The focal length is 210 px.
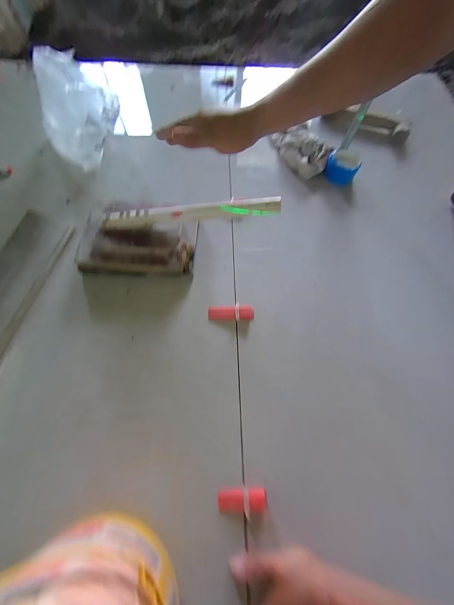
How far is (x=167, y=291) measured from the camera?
1.353 feet

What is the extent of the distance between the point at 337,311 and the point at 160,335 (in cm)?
45.8

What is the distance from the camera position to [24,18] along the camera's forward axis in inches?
31.82

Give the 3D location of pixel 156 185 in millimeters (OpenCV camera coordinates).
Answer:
(-209, -346, 626)

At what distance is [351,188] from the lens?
0.540 m

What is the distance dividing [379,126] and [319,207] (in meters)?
0.364

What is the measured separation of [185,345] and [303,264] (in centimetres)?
38.2

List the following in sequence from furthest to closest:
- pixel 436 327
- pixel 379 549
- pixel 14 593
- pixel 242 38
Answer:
pixel 242 38 → pixel 436 327 → pixel 379 549 → pixel 14 593

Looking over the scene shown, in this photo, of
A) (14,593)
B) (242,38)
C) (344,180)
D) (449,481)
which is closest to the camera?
(14,593)

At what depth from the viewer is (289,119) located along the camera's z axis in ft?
1.017

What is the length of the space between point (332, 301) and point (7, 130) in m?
1.217

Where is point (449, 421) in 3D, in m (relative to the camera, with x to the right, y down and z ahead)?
(0.433, 0.230, 0.412)

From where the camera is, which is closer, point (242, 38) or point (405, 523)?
point (405, 523)

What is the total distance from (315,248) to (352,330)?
9.28 inches

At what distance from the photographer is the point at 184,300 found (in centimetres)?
41.6

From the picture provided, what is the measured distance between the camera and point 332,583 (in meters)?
0.243

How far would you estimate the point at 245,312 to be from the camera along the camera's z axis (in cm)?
39.9

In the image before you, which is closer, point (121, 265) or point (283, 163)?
point (121, 265)

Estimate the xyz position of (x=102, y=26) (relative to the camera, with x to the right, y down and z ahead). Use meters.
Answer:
(-0.453, -1.006, 0.773)

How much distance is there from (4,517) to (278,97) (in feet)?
2.095

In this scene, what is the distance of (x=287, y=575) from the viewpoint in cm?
25.7

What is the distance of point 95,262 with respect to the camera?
39.8 cm

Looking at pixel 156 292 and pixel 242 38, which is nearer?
pixel 156 292
